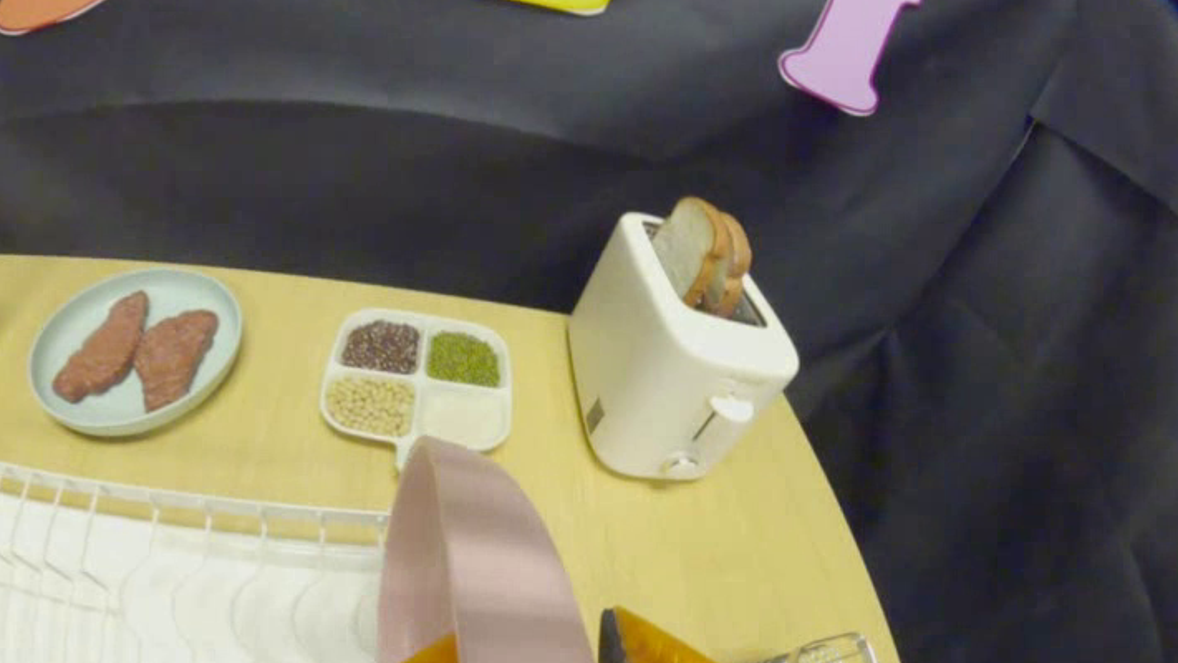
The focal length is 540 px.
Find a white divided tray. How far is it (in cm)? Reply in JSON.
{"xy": [418, 380], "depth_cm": 47.2}
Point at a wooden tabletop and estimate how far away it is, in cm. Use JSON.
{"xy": [680, 546], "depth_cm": 44.0}
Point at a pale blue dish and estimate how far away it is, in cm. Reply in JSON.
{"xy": [130, 401], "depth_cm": 34.8}
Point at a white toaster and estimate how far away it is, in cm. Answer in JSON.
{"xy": [671, 363], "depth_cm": 37.6}
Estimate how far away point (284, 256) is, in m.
0.57
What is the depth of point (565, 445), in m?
0.49
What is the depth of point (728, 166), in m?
0.59
